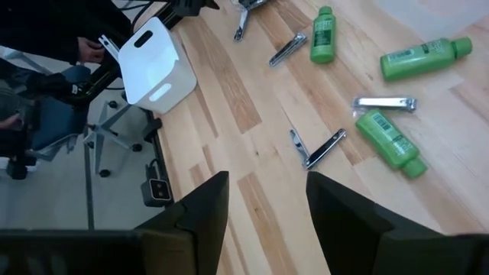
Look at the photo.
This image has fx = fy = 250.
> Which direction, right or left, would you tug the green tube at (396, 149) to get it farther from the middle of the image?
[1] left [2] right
2
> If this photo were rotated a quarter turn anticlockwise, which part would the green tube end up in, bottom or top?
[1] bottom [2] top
2
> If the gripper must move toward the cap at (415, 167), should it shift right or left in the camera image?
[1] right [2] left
1
